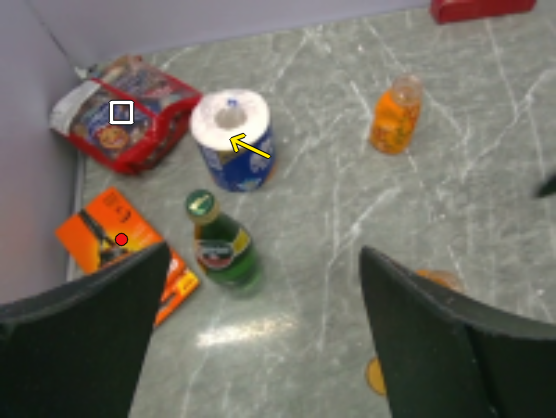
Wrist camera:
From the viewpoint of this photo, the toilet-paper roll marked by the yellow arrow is 42.2 centimeters away.
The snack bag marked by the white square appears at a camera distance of 50.9 centimeters.
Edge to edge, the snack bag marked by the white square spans 18.8 centimeters.
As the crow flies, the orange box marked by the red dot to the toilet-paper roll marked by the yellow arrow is 20.2 centimeters.
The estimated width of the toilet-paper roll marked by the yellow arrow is 9.7 centimeters.
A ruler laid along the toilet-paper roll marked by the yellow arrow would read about 14.2 centimeters.
